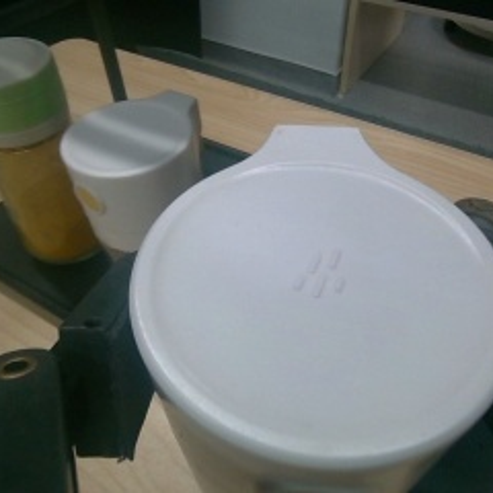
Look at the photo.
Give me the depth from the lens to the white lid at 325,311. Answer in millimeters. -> It's roughly 69 mm from the lens.
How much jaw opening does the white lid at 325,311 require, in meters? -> Something like 0.062 m.
